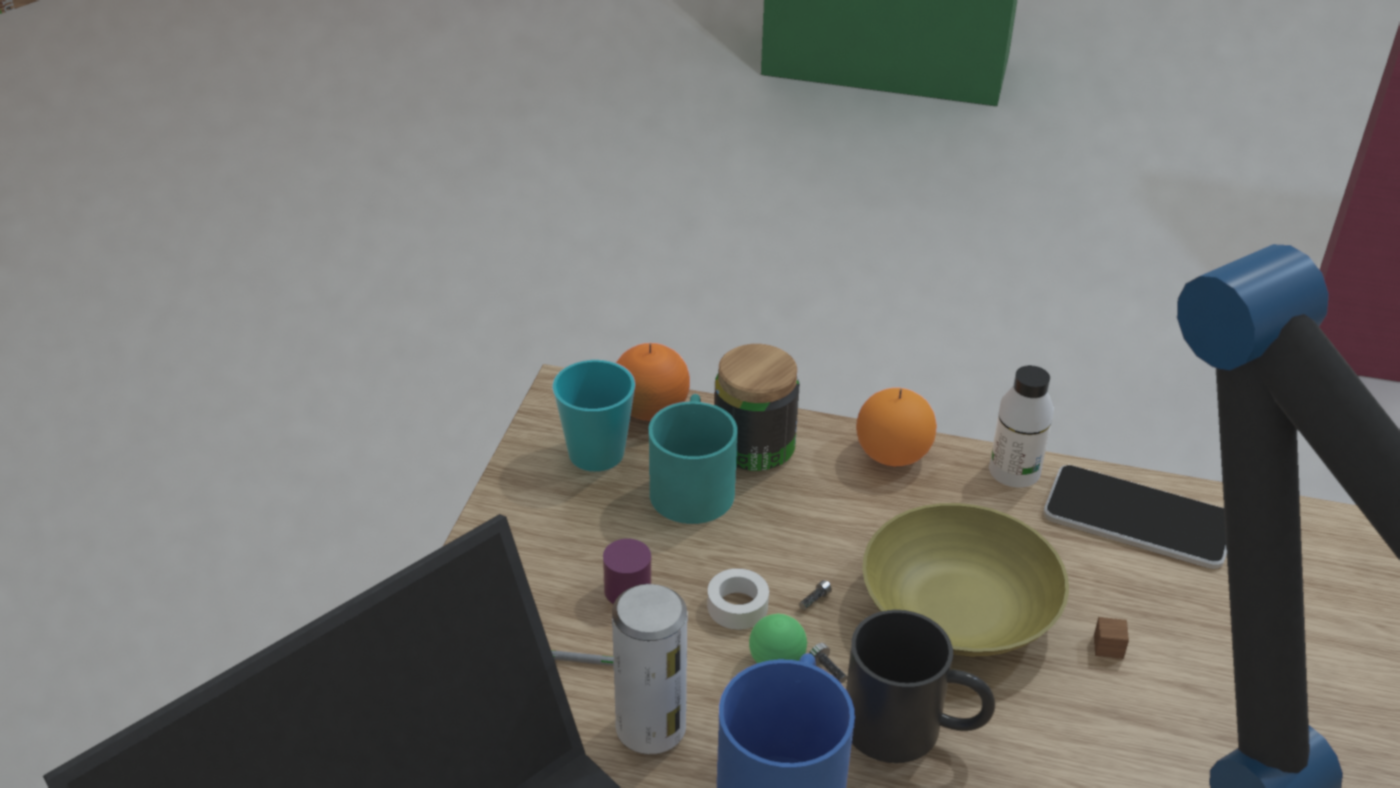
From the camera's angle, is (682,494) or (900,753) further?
(682,494)

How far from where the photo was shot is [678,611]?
107.6 cm

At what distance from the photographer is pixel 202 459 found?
262.1 centimetres

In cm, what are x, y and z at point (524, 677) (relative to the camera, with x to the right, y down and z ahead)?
(-12.4, 20.0, 108.6)

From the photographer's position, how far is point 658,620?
1.069 m

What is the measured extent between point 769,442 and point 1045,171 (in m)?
2.211

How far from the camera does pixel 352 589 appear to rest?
94.14 inches

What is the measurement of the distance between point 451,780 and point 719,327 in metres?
1.923

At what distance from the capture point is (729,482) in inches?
52.31

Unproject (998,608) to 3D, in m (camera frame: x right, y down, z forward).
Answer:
(0.244, 0.176, 1.258)

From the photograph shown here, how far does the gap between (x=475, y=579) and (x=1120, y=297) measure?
222.8 cm

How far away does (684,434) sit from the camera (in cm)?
136.6

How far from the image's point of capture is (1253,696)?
887 millimetres

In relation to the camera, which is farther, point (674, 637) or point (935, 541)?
point (935, 541)

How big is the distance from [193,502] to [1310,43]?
2.941m

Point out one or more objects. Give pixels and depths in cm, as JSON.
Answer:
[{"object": "mug", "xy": [905, 708], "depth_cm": 110.2}]

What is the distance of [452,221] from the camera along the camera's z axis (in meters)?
3.204

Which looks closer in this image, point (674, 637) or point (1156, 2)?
point (674, 637)
